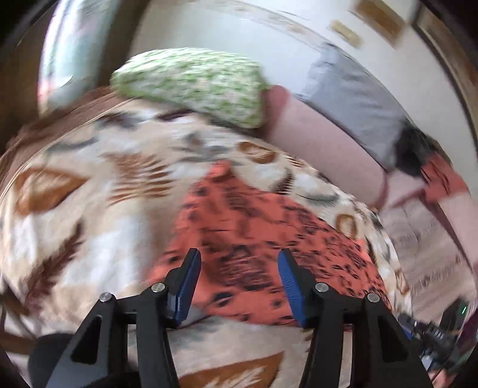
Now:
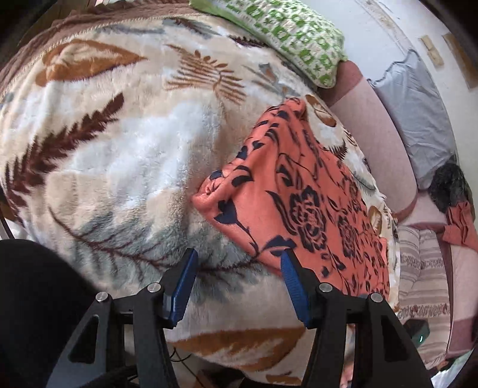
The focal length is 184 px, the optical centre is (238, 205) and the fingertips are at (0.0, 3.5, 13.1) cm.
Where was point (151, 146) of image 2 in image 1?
[108, 258]
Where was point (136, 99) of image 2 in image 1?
[91, 221]
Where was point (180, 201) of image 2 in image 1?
[137, 289]
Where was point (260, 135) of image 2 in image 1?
[182, 221]
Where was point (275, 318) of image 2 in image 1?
[245, 353]
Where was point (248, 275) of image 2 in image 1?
[205, 328]
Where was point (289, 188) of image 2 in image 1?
[214, 254]
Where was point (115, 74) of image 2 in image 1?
[70, 201]
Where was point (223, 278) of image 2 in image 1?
[185, 333]
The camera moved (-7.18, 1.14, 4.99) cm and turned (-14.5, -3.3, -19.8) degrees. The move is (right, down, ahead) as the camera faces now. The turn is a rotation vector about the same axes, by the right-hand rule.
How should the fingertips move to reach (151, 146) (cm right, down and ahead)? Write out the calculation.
In image 1: (108, 258)
Lens distortion: too large to triangulate
Depth ≈ 12.4 cm
Right of the camera ≈ -6.7 cm
Down from the camera ≈ -4.5 cm
From the fingertips = (right, down, depth) − fingertips = (-6.7, -4.5, 12.4) − (0.0, 3.5, 13.1) = (-6.7, -8.0, -0.7) cm
Between the fingers? no
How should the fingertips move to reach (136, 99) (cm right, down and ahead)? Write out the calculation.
In image 1: (91, 221)
Lens distortion: too large to triangulate
Depth ≈ 13.2 cm
Right of the camera ≈ -9.5 cm
Down from the camera ≈ -10.0 cm
From the fingertips = (right, down, depth) − fingertips = (-9.5, -10.0, 13.2) − (0.0, 3.5, 13.1) = (-9.5, -13.5, 0.1) cm
Between the fingers? no
